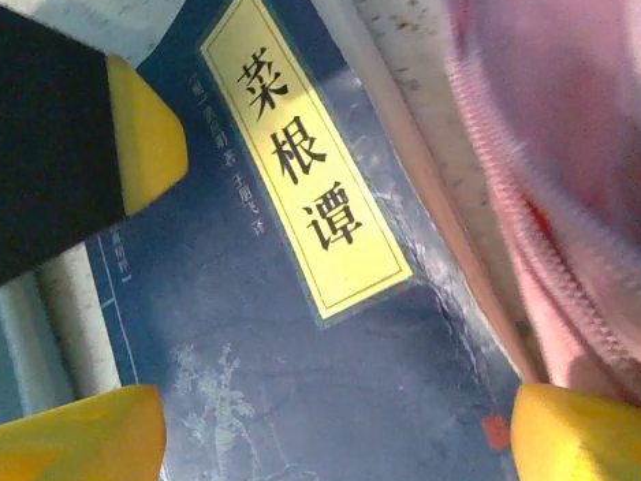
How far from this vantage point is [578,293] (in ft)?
0.309

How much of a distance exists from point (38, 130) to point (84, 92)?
0.49 inches

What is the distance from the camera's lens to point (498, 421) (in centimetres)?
12.3

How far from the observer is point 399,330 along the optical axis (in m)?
0.136

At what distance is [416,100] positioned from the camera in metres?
0.151

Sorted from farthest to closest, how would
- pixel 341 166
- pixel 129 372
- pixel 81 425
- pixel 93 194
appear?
1. pixel 129 372
2. pixel 341 166
3. pixel 93 194
4. pixel 81 425

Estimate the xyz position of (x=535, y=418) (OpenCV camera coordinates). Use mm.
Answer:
(34, 28, 85)

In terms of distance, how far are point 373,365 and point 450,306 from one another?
26 millimetres

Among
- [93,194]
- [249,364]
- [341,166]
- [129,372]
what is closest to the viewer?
[93,194]

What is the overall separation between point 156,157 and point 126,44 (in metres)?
0.110

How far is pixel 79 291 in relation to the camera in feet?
0.706

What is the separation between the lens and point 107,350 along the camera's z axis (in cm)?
20.6

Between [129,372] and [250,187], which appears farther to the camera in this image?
[129,372]

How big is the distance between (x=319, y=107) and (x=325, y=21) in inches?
0.89

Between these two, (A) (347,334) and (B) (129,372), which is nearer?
(A) (347,334)

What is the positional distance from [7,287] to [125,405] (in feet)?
0.501

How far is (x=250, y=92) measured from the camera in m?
0.155

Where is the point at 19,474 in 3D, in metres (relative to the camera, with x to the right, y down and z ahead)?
(-0.041, 0.032, 0.075)

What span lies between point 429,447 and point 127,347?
114mm

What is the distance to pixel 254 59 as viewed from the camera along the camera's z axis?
0.152m

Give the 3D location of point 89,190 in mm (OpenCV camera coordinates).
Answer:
(-47, -10, 108)

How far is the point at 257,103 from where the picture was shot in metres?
0.153

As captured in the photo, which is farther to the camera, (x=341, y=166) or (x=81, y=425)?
(x=341, y=166)
